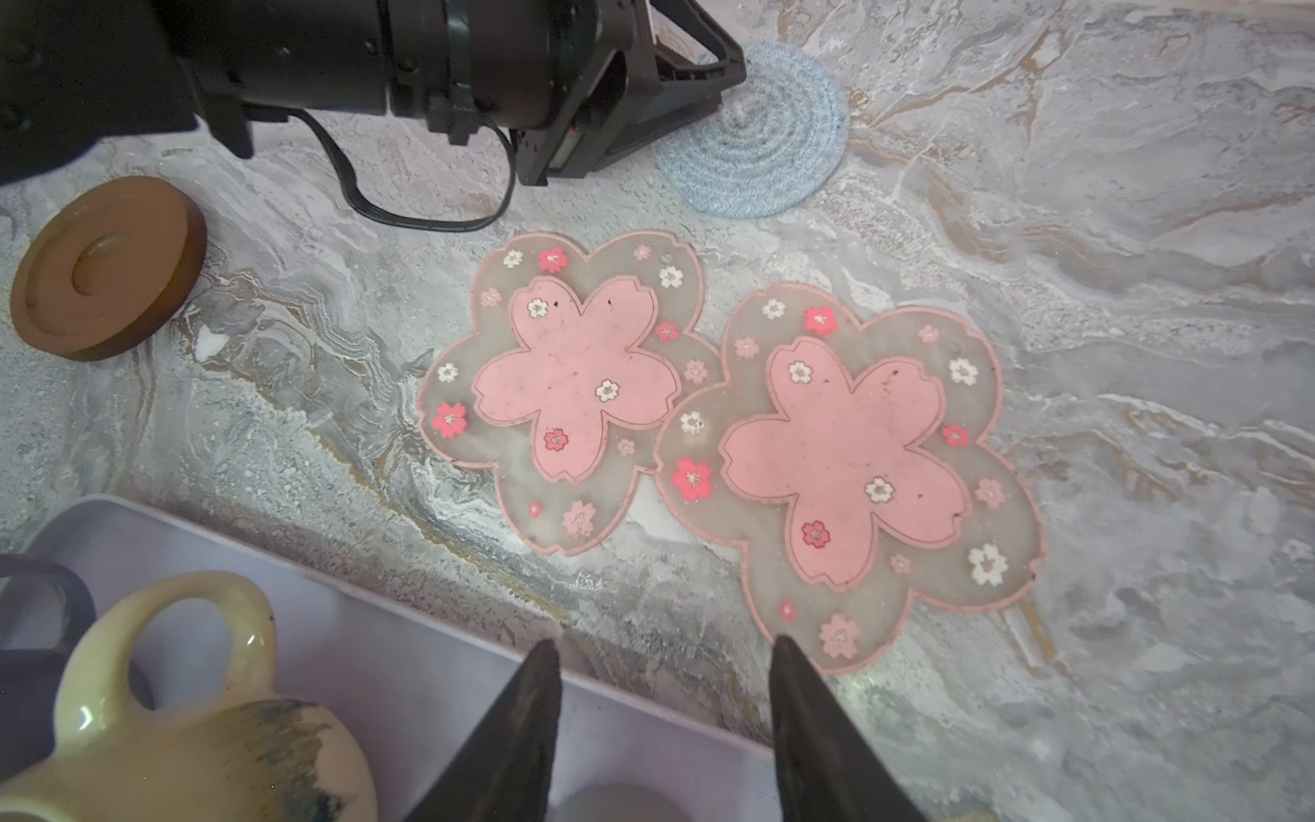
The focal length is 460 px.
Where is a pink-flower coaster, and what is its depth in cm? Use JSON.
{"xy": [550, 395], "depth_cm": 22.1}
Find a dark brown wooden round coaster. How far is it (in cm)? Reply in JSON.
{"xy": [111, 261], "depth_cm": 27.2}
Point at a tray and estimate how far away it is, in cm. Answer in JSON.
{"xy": [404, 675], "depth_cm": 19.2}
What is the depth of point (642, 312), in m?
0.228
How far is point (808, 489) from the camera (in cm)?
19.6
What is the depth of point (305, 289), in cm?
25.8
